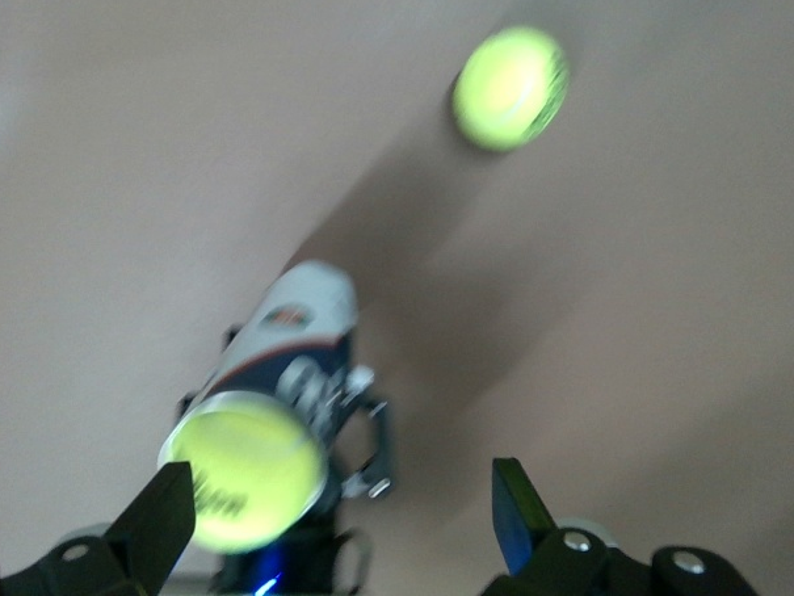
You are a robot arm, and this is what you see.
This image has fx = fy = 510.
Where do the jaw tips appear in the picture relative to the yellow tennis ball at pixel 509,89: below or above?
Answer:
The jaw tips appear below the yellow tennis ball at pixel 509,89 in the picture.
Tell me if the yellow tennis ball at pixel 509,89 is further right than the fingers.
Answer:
yes
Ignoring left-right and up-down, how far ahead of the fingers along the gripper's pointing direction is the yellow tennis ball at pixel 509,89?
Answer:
16.3 cm along the approach axis.
